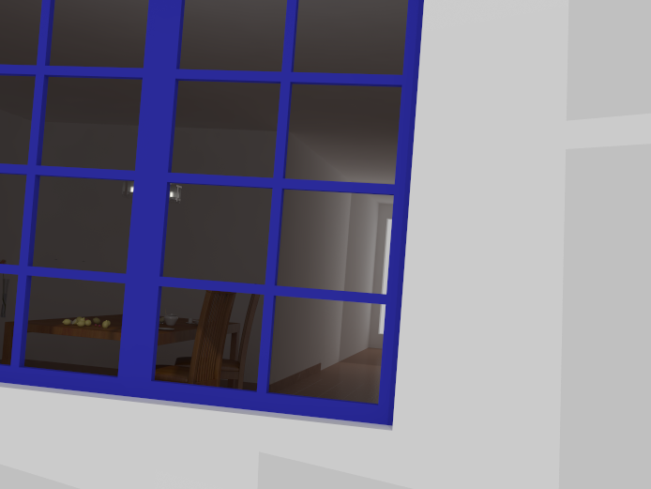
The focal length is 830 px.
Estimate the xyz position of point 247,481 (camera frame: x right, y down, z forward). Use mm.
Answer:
(-236, 713, 2496)

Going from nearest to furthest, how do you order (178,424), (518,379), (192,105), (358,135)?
(518,379) → (178,424) → (192,105) → (358,135)

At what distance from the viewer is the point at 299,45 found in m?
4.94

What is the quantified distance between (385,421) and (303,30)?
275cm

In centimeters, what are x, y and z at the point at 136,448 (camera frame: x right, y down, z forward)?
(-59, 63, 257)

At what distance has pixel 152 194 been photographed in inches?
106

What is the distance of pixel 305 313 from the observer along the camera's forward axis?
9145 mm

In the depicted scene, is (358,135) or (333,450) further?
(358,135)

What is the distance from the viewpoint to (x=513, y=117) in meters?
2.40

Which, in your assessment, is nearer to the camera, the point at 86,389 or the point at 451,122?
the point at 451,122

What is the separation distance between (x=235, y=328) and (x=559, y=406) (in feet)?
13.9

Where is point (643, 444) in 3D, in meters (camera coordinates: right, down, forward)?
(0.88, 0.55, 2.29)

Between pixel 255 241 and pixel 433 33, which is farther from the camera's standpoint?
pixel 255 241

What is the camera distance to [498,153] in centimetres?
241

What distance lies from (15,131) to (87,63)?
2760mm

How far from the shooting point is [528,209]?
7.82 ft

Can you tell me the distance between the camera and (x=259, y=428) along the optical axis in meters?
2.50

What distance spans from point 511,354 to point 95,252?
651cm

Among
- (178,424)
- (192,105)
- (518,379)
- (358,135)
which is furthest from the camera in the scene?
(358,135)

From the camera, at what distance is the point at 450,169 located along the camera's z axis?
2.43 metres

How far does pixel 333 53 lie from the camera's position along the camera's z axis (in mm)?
5065

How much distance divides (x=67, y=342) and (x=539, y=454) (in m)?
6.71

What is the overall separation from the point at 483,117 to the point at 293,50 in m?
0.65
